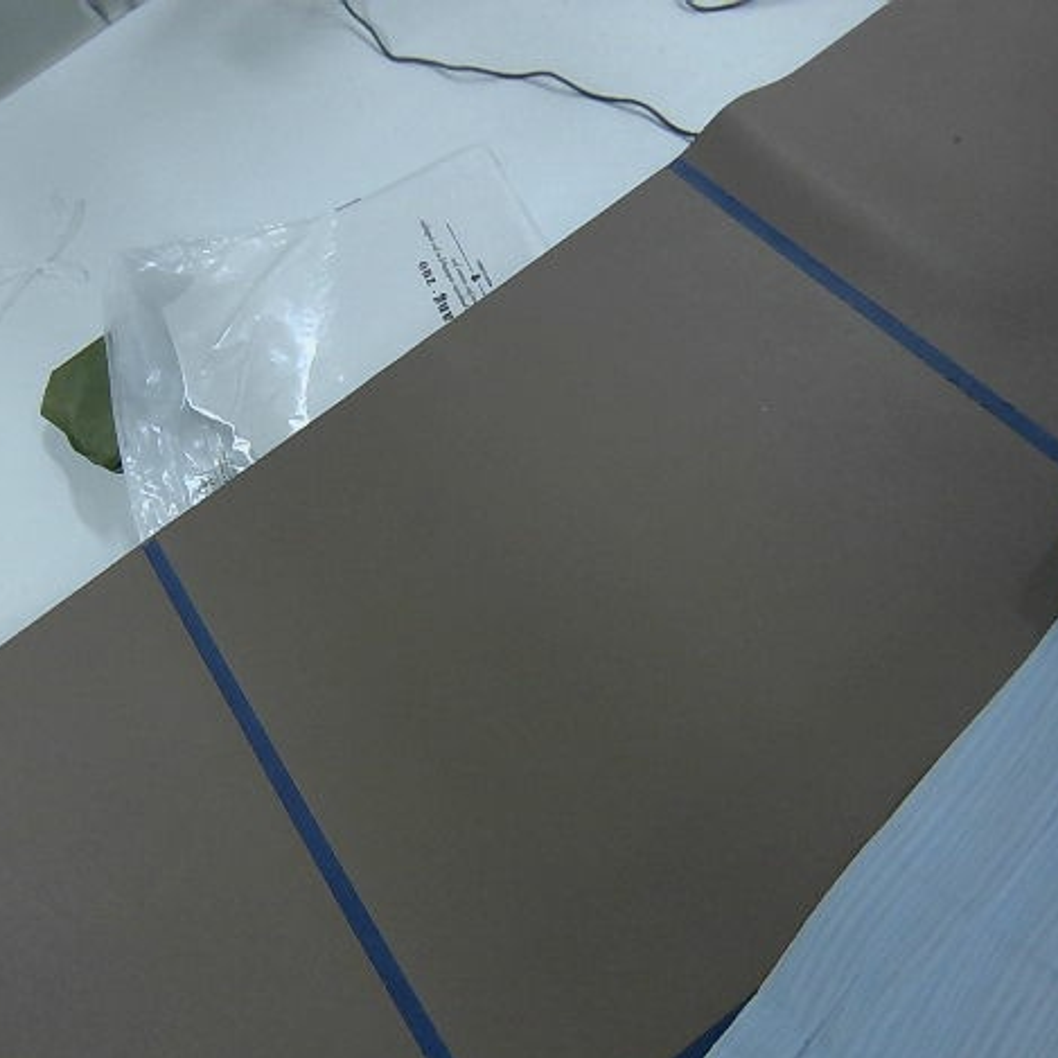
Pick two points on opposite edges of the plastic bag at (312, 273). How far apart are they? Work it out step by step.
True span ≈ 36.1 cm
Edges: (116, 409), (487, 152)
Span in pixels = √((487 - 116)² + (409 - 152)²) = 451 px
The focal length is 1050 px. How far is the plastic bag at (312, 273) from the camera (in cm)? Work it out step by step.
Distance from the camera = focal length · true span / span in pixels = 1050 · 36.1 / 451 = 84.0 cm
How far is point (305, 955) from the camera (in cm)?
48.9
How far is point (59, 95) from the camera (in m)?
1.048
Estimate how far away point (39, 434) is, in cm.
83.5
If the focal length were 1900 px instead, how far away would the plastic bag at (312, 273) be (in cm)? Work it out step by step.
Distance from the camera = focal length · true span / span in pixels = 1900 · 36.1 / 451 = 152.1 cm
